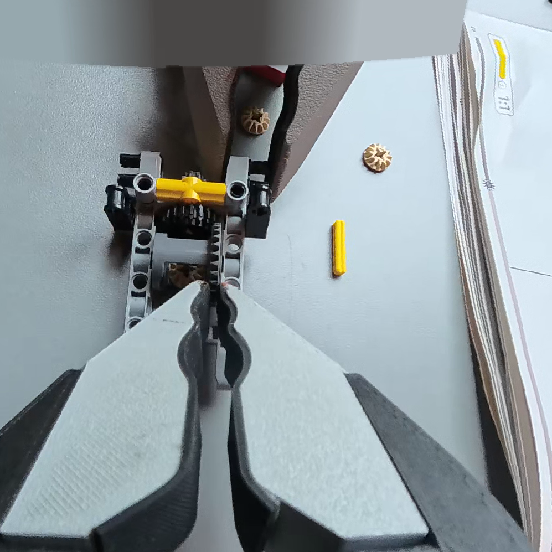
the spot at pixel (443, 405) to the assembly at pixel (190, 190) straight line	12.9 cm
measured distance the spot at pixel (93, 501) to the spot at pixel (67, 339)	9.7 cm
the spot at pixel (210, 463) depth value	14.6 cm
